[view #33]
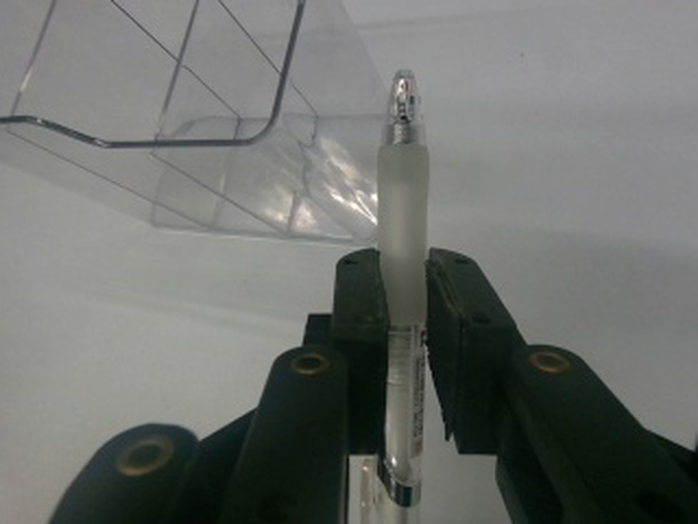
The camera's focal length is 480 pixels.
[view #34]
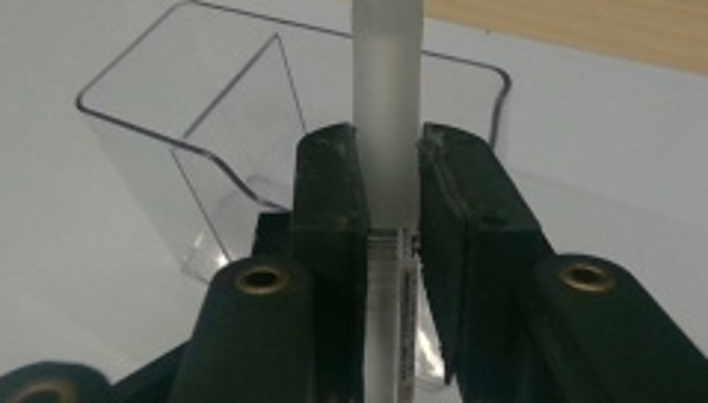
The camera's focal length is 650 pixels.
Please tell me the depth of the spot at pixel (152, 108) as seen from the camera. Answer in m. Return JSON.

{"result_m": 0.226}

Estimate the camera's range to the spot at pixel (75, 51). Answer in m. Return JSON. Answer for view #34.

{"result_m": 0.397}

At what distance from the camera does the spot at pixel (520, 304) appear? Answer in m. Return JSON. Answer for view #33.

{"result_m": 0.162}

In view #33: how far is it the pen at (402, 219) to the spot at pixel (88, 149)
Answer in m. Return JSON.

{"result_m": 0.102}

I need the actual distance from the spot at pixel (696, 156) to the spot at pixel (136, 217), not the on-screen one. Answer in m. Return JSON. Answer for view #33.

{"result_m": 0.235}

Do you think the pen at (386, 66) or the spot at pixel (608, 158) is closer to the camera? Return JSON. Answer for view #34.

{"result": "pen at (386, 66)"}

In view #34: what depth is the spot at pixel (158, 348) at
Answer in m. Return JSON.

{"result_m": 0.259}

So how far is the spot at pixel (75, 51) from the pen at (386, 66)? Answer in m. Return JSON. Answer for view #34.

{"result_m": 0.366}

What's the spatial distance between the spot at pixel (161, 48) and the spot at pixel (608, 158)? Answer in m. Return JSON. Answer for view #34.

{"result_m": 0.192}

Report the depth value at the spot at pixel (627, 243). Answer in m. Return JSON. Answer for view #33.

{"result_m": 0.154}

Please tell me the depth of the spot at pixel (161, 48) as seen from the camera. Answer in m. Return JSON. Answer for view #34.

{"result_m": 0.225}

